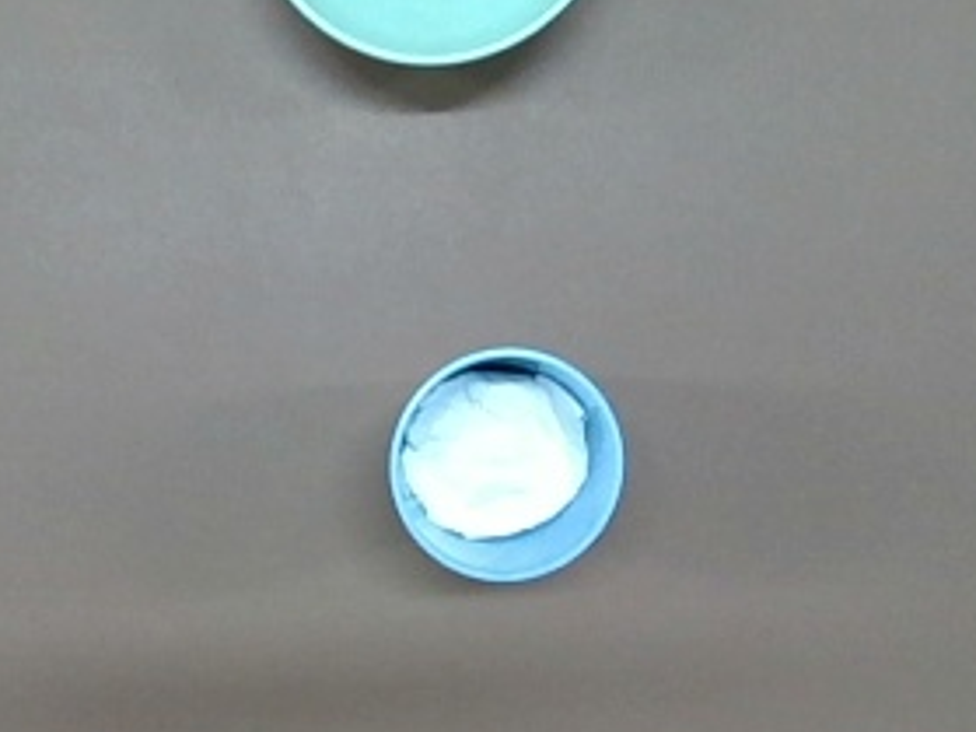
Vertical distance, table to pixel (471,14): 1.7 cm
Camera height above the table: 56.4 cm
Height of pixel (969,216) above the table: 0.0 cm
